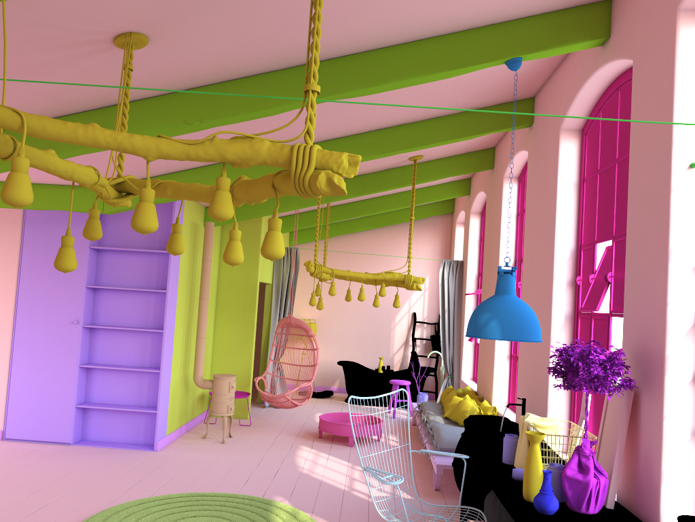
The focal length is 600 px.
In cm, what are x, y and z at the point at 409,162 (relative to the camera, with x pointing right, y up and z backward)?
(84, 143, -819)

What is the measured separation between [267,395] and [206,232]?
2391 millimetres

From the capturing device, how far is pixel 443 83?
5307 mm

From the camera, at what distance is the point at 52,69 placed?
3.66 metres

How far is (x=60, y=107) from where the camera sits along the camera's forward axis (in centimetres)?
422

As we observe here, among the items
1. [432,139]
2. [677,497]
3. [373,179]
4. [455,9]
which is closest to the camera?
[677,497]

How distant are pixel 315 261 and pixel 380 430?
2473mm

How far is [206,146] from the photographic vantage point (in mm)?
2291

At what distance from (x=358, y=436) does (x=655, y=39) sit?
19.1 ft

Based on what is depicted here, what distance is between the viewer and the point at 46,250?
719cm

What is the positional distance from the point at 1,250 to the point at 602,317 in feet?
21.9

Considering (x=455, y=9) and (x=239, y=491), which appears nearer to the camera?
(x=455, y=9)

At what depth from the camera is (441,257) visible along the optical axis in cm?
1244

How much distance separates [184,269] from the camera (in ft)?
25.1

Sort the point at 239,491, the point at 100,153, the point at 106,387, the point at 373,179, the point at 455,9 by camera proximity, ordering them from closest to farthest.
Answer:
1. the point at 455,9
2. the point at 100,153
3. the point at 239,491
4. the point at 106,387
5. the point at 373,179

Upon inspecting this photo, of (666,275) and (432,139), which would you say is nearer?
(666,275)

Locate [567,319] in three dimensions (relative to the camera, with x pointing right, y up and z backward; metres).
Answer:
(1.91, -0.44, -5.23)

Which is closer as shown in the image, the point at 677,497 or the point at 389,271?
the point at 677,497

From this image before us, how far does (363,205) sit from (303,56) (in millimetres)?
6205

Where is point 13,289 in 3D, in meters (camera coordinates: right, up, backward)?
(-4.00, -0.25, -7.19)

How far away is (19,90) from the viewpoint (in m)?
3.84

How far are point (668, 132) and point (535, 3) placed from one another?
140 cm

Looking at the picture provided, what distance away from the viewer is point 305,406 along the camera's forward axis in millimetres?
10558
